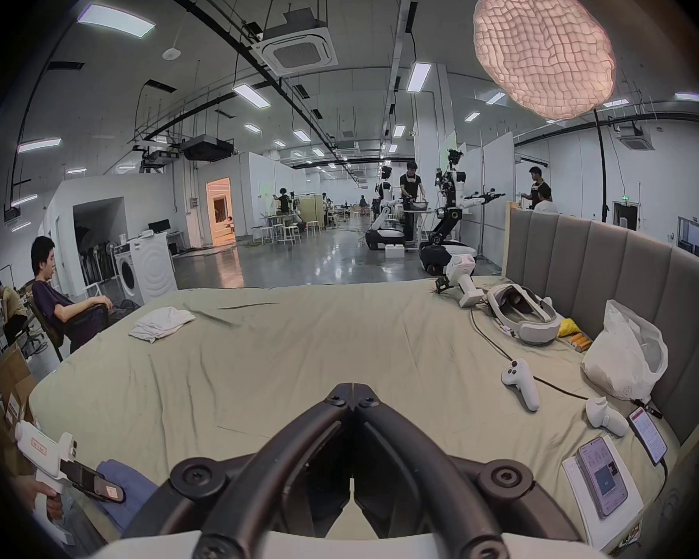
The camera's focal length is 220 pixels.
Figure out whether the spot at pixel (238, 297) or the spot at pixel (370, 230) is nearer the camera.
Answer:
The spot at pixel (238, 297) is nearer.
Out of the spot at pixel (433, 236) and the spot at pixel (279, 227), which is closer in?
Answer:
The spot at pixel (433, 236) is the nearer one.
What is the depth value of the spot at pixel (328, 194)?
Answer:
Close to 21.9 ft.
Depth reading at the spot at pixel (192, 235)?
Answer:
Roughly 20.1 ft from the viewpoint.
How far does the camera sit from the spot at pixel (406, 212)?
Answer:
12.0 ft or so.
Calculate the distance from the spot at pixel (328, 194) to the spot at pixel (406, 212).
Answer:
About 12.3 ft.
